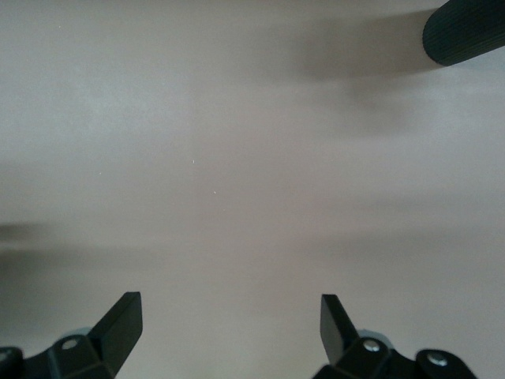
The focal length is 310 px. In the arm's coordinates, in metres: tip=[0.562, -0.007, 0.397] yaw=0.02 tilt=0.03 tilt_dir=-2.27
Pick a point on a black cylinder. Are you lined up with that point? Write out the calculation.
Black cylinder: at (465, 29)
Spot straight below the gripper: (251, 192)
Offset right in the picture ≈ 0.283 m
Offset up in the picture ≈ 0.228 m
Picture right, in the arm's axes = (cos(yaw), sin(yaw)) = (cos(0.02), sin(0.02)) = (1.000, 0.020)
Picture up, in the arm's axes = (-sin(yaw), cos(yaw)) = (-0.020, 1.000)
Move = offset right * picture right + offset up * picture up = 0.283 * (1.000, 0.020) + 0.228 * (-0.020, 1.000) = (0.278, 0.234) m
New position = tip + move = (0.562, -0.007) + (0.278, 0.234) = (0.840, 0.227) m
Length of the move = sqrt(0.278^2 + 0.234^2) = 0.363 m
Lined up (within 0.02 m)? 0.363 >= 0.02, so no
